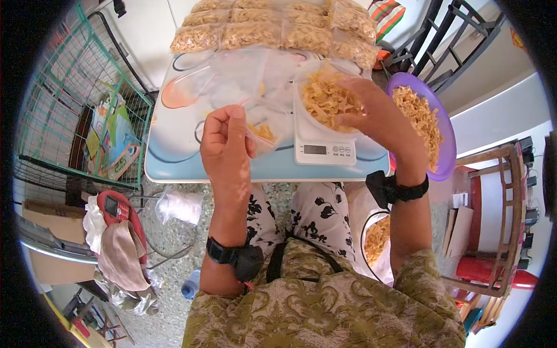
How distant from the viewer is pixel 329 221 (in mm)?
432

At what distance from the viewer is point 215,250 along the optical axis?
9.24 inches

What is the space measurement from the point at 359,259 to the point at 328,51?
616mm

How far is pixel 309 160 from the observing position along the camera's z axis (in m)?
0.348

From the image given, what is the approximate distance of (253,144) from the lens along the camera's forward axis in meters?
0.237

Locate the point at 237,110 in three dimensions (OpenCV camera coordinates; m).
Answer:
(-0.064, -0.083, 0.218)

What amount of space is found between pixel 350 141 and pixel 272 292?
0.334 m

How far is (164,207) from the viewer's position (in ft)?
1.956

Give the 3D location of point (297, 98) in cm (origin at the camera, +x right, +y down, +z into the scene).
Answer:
(2.7, -16.3, 36.4)

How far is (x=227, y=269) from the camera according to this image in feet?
0.782

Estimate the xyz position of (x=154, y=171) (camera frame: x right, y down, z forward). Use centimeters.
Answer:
(-28.5, -0.5, 31.1)

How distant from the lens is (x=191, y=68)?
351mm

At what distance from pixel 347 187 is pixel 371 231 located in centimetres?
22.0

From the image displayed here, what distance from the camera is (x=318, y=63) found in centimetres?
39.3

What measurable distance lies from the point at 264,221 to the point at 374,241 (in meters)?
0.454

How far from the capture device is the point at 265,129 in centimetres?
30.9
